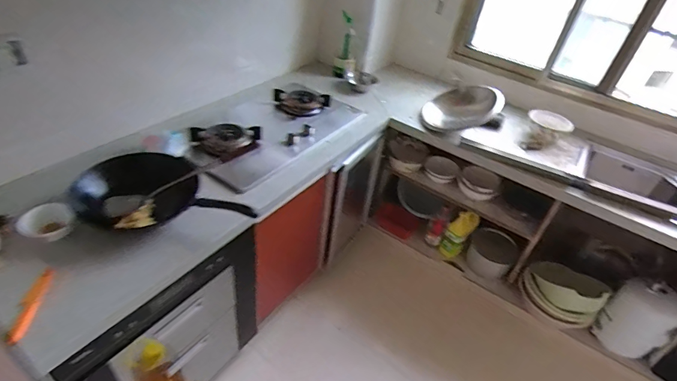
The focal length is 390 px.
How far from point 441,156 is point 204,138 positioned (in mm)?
1073

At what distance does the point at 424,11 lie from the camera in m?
2.059

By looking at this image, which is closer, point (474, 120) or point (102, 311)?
point (102, 311)

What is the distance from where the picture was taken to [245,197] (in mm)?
1163

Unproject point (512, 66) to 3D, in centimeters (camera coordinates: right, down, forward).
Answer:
(81.3, -57.8, 179.7)

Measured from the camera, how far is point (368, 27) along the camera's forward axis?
1.839 meters

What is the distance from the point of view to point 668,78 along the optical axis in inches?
67.28

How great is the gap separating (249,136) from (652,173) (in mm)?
1577

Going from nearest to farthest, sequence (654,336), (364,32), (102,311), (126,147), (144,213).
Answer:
(102,311) → (144,213) → (126,147) → (654,336) → (364,32)

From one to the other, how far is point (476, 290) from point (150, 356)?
4.547ft

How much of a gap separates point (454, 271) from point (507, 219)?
1.164 ft

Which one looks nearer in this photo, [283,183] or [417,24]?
[283,183]

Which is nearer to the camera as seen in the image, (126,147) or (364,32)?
(126,147)

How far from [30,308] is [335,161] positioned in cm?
94.8

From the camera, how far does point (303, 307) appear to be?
1662 mm

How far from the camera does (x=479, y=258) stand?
5.978 feet

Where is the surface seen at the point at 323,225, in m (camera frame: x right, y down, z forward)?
(-0.063, 0.146, 1.609)

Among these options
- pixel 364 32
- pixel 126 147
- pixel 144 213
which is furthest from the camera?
pixel 364 32

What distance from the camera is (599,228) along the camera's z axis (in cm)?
158.7

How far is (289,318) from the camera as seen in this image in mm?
1629

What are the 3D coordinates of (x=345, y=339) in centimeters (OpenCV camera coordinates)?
(3.1, 64.2, 164.8)

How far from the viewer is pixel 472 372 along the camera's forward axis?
1684 mm

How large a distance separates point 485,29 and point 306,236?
131.1 centimetres
